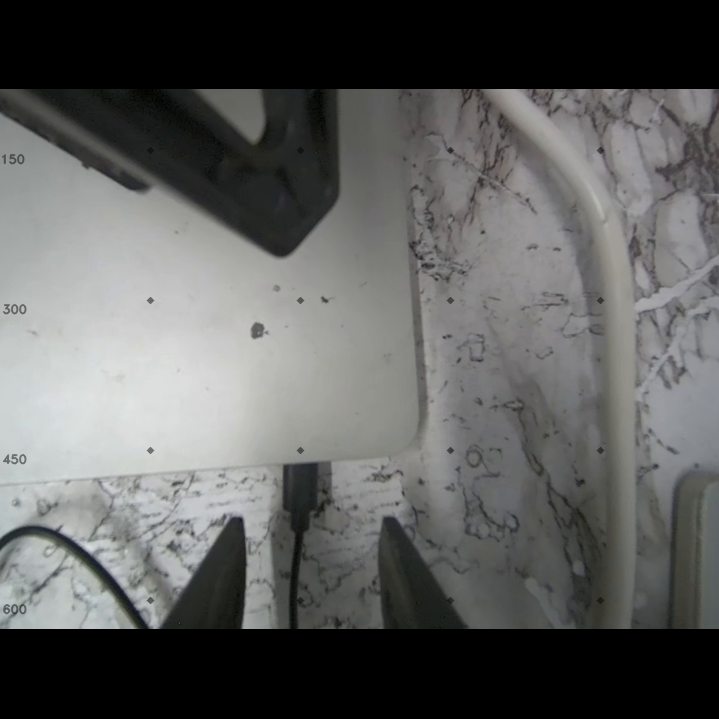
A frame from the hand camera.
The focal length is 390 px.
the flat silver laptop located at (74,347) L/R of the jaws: Left.
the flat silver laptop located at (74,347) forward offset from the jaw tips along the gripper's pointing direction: 2.5 centimetres.
